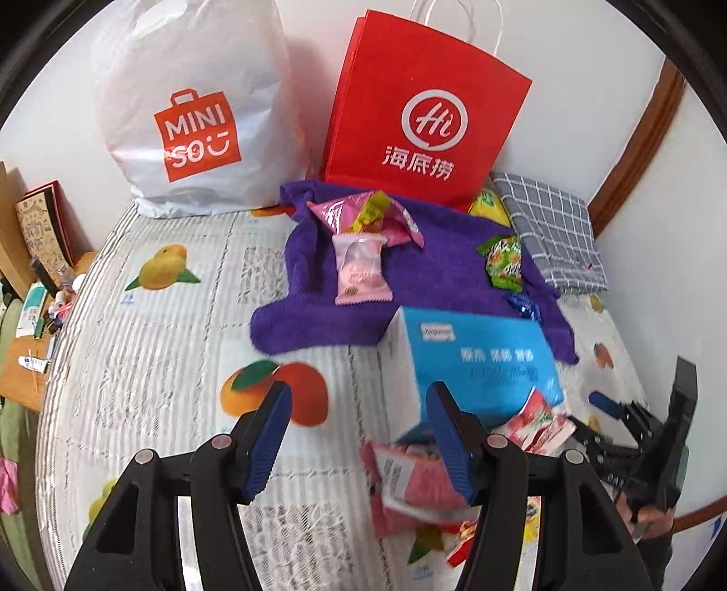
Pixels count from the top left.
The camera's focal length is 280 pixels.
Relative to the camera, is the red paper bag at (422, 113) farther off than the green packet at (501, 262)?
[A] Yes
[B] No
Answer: B
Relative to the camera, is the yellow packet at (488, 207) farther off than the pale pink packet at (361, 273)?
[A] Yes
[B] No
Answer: A
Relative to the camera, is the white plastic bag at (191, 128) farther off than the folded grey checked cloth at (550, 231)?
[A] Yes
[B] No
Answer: B
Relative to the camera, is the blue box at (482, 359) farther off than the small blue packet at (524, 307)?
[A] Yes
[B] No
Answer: B
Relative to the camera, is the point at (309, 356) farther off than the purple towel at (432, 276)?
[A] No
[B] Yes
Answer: A
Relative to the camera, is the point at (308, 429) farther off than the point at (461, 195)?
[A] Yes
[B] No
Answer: B
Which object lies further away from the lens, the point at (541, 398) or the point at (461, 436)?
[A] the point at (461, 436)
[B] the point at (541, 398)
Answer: B
